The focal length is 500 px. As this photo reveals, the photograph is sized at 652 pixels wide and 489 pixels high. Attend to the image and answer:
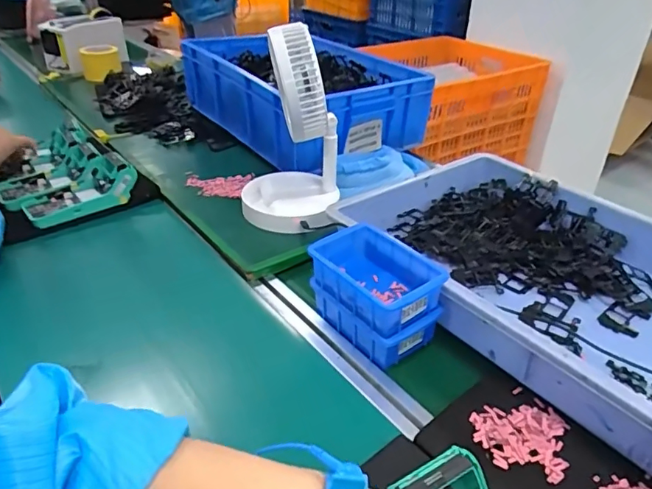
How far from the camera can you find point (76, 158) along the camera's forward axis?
0.874m

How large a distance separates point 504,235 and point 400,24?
129.1cm

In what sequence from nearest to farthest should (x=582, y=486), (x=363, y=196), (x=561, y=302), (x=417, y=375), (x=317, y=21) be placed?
1. (x=582, y=486)
2. (x=417, y=375)
3. (x=561, y=302)
4. (x=363, y=196)
5. (x=317, y=21)

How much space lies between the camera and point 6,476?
0.235 m

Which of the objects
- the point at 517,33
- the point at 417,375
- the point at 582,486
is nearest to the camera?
the point at 582,486

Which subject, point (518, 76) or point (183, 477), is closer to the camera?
point (183, 477)

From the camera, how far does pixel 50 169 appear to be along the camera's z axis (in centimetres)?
89.5

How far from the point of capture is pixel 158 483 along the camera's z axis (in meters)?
0.282

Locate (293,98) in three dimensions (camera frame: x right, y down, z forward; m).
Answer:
(-0.042, -0.190, 0.657)

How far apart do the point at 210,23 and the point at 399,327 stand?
226.2 centimetres

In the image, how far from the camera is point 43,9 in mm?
1690

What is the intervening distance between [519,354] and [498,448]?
4.17 inches

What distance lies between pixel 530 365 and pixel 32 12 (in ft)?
6.168

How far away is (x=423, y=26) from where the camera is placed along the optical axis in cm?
172.8

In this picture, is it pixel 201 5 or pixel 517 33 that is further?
pixel 201 5

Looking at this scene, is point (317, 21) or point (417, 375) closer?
point (417, 375)

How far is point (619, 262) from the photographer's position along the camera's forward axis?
0.691 meters

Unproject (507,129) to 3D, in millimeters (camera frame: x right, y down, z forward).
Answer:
(536, -341, 1485)

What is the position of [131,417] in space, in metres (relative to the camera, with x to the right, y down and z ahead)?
(-0.119, 0.106, 0.310)

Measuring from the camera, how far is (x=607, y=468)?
1.511 feet

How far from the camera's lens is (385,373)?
0.572 meters

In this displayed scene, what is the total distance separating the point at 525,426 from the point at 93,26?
1.554 meters

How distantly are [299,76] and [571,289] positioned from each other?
451 mm
